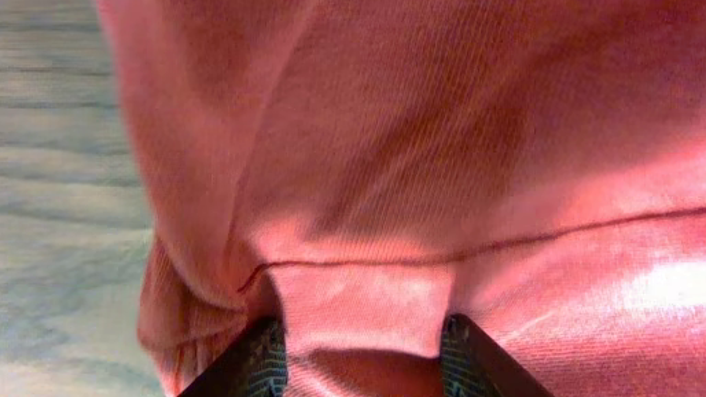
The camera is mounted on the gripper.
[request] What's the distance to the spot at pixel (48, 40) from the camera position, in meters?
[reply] Roughly 0.073 m
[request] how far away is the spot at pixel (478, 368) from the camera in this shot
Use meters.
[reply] Roughly 0.071 m
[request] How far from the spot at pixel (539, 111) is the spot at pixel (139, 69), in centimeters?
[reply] Roughly 6.7 cm
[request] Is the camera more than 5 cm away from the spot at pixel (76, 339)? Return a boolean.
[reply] True
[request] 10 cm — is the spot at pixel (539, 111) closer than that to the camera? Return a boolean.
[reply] True
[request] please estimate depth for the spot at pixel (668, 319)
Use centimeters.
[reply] Roughly 9.2 cm
